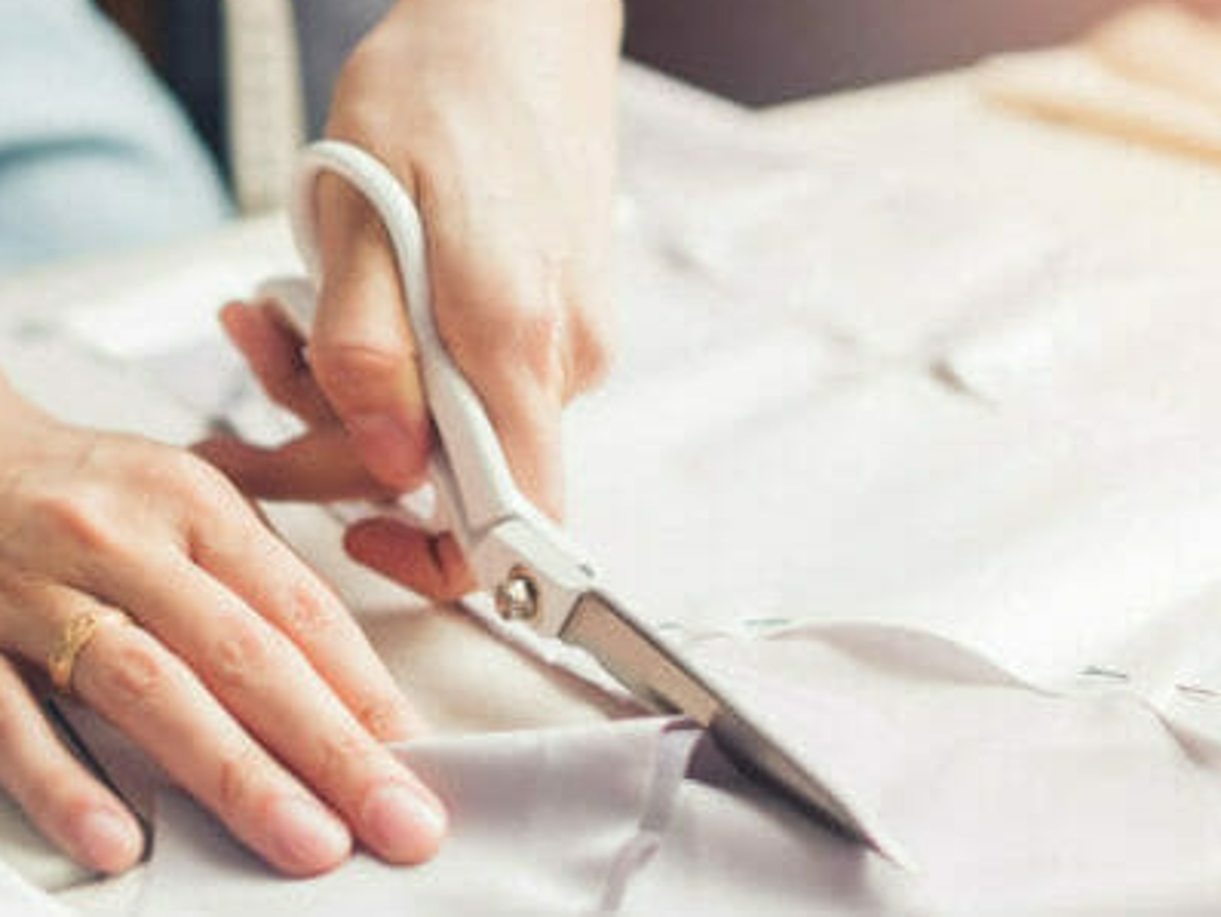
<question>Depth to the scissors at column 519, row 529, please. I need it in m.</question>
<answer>0.800 m</answer>
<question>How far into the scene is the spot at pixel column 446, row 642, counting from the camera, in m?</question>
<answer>0.851 m</answer>
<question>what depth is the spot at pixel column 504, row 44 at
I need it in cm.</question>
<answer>89.7 cm</answer>
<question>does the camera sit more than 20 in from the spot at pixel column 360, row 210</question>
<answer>yes</answer>
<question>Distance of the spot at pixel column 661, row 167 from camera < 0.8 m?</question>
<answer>no</answer>
